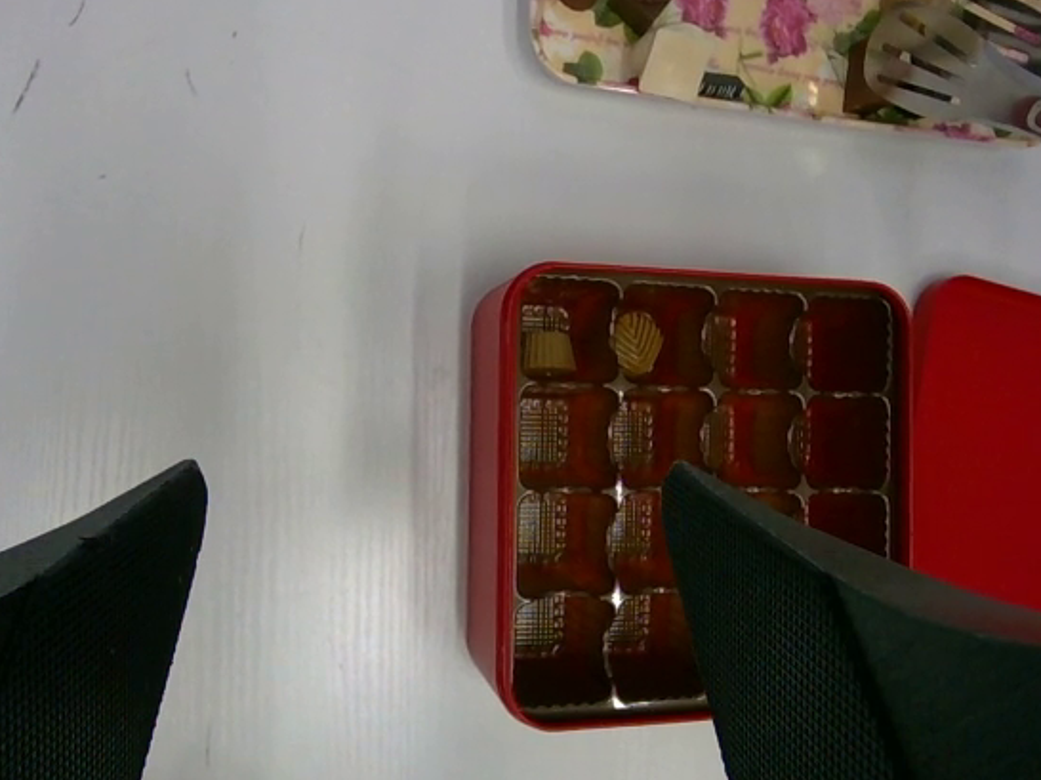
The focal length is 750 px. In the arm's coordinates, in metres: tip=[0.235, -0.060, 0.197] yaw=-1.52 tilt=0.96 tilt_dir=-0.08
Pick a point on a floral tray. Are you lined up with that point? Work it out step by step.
Floral tray: pixel (788, 0)
Going straight down, the gripper lands at: (356, 465)
Gap right in the image: about 0.211 m
Gap up in the image: about 0.232 m
Image right, in the arm's axes = (cos(yaw), sin(yaw)) = (cos(-1.52), sin(-1.52)) = (0.051, -0.999)
Image up, in the arm's axes = (-sin(yaw), cos(yaw)) = (0.999, 0.051)
Move = gap right * image right + gap up * image up = 0.211 * (0.051, -0.999) + 0.232 * (0.999, 0.051) = (0.243, -0.199) m
Target = tip + move = (0.235, -0.060) + (0.243, -0.199) = (0.478, -0.259) m
Length of the move = sqrt(0.243^2 + (-0.199)^2) = 0.314 m
Lined up (within 0.02 m)? 0.314 >= 0.02, so no
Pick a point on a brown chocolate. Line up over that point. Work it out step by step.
Brown chocolate: pixel (860, 100)
Going straight down, the gripper lands at: (356, 465)
Gap right in the image: about 0.248 m
Gap up in the image: about 0.183 m
Image right, in the arm's axes = (cos(yaw), sin(yaw)) = (cos(-1.52), sin(-1.52)) = (0.051, -0.999)
Image up, in the arm's axes = (-sin(yaw), cos(yaw)) = (0.999, 0.051)
Move = gap right * image right + gap up * image up = 0.248 * (0.051, -0.999) + 0.183 * (0.999, 0.051) = (0.195, -0.238) m
Target = tip + move = (0.235, -0.060) + (0.195, -0.238) = (0.430, -0.298) m
Length of the move = sqrt(0.195^2 + (-0.238)^2) = 0.308 m
Lined up already (within 0.02 m)? 0.308 >= 0.02, so no
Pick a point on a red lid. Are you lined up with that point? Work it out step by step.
Red lid: pixel (984, 456)
Going straight down, the gripper lands at: (356, 465)
Gap right in the image: about 0.328 m
Gap up in the image: about 0.003 m
Image right, in the arm's axes = (cos(yaw), sin(yaw)) = (cos(-1.52), sin(-1.52)) = (0.051, -0.999)
Image up, in the arm's axes = (-sin(yaw), cos(yaw)) = (0.999, 0.051)
Move = gap right * image right + gap up * image up = 0.328 * (0.051, -0.999) + 0.003 * (0.999, 0.051) = (0.020, -0.328) m
Target = tip + move = (0.235, -0.060) + (0.020, -0.328) = (0.255, -0.388) m
Length of the move = sqrt(0.020^2 + (-0.328)^2) = 0.329 m
Lined up (within 0.02 m)? 0.329 >= 0.02, so no
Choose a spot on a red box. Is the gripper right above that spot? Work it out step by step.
Red box: pixel (780, 382)
Going straight down, the gripper lands at: (356, 465)
Gap right in the image: about 0.177 m
Gap up in the image: about 0.036 m
Image right, in the arm's axes = (cos(yaw), sin(yaw)) = (cos(-1.52), sin(-1.52)) = (0.051, -0.999)
Image up, in the arm's axes = (-sin(yaw), cos(yaw)) = (0.999, 0.051)
Move = gap right * image right + gap up * image up = 0.177 * (0.051, -0.999) + 0.036 * (0.999, 0.051) = (0.045, -0.175) m
Target = tip + move = (0.235, -0.060) + (0.045, -0.175) = (0.280, -0.235) m
Length of the move = sqrt(0.045^2 + (-0.175)^2) = 0.181 m
Lined up (within 0.02 m)? 0.181 >= 0.02, so no
